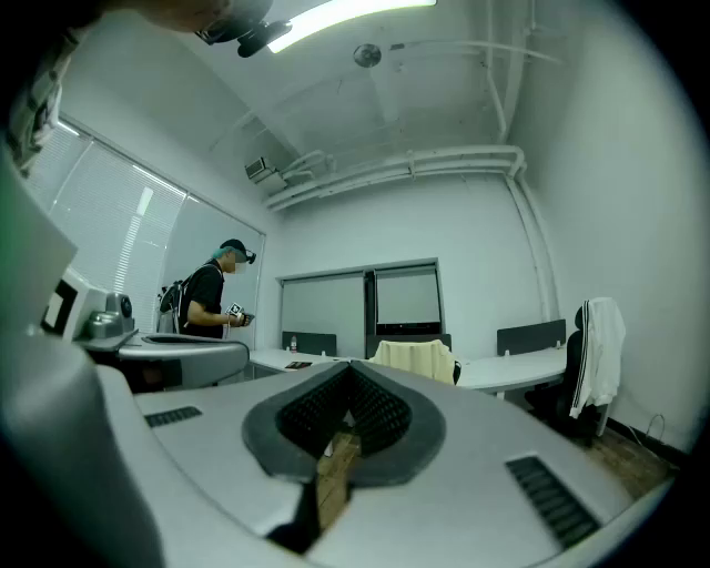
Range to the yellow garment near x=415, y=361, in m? 0.69
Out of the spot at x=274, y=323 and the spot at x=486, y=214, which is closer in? spot at x=486, y=214
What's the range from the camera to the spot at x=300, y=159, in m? 1.86
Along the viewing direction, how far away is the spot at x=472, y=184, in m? 1.59
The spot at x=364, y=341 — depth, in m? 1.82
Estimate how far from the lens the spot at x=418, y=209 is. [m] 1.77
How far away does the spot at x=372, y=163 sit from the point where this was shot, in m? 1.60
